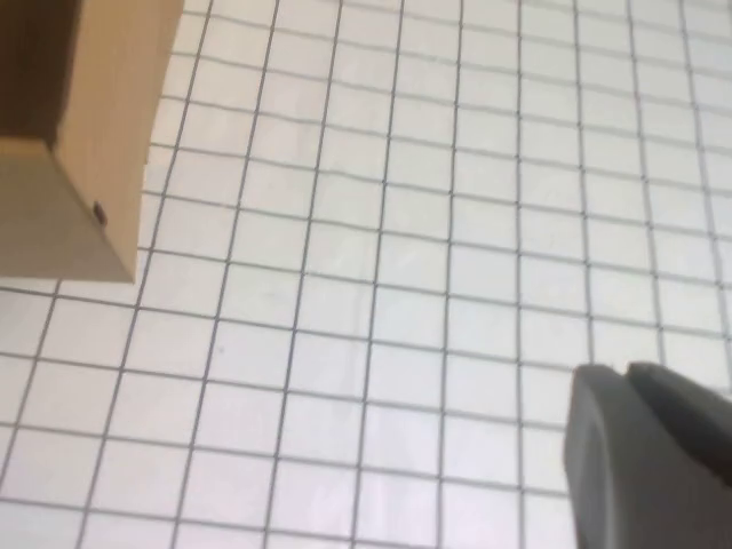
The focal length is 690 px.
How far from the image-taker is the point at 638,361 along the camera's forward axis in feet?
1.469

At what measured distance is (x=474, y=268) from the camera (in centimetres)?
46.3

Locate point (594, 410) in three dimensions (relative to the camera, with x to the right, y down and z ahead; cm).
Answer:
(3.4, 1.9, 10.1)

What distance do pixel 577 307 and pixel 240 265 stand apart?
8.76 inches

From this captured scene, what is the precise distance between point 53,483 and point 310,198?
0.232 meters

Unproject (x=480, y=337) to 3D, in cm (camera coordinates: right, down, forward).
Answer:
(7.9, 3.6, 44.2)

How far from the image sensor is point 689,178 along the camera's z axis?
1.688 feet

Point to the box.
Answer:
[102,137]

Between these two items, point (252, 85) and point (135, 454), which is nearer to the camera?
point (135, 454)

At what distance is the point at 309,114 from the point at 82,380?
23.7cm

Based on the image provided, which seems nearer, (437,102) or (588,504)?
(588,504)

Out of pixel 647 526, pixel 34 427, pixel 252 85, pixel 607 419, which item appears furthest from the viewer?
pixel 252 85

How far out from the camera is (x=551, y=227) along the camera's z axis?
1.587 ft

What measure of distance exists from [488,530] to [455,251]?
0.583ft

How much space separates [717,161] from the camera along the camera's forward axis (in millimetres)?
524

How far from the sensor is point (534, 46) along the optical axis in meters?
0.551

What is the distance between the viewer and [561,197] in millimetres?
495

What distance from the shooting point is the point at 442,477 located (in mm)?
403
